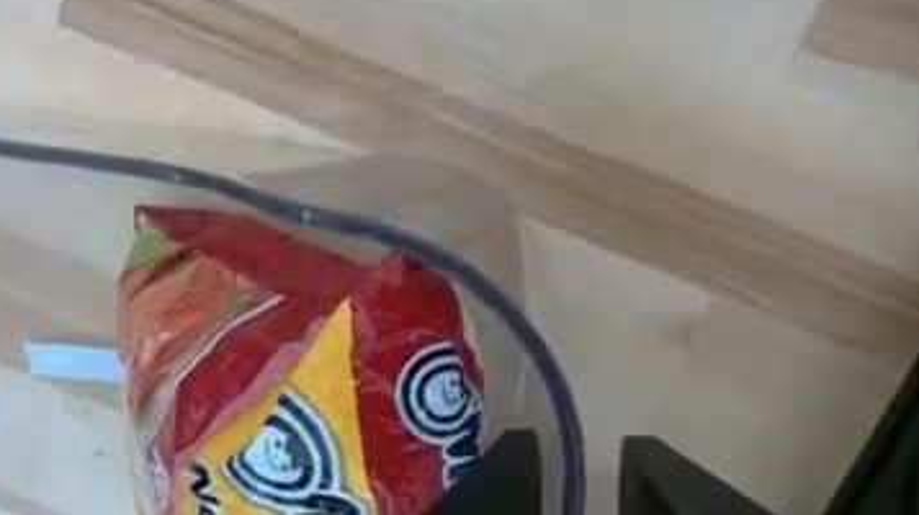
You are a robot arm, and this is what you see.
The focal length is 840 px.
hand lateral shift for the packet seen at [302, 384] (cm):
4.1 to the left
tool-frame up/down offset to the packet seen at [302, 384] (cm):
0.4 up
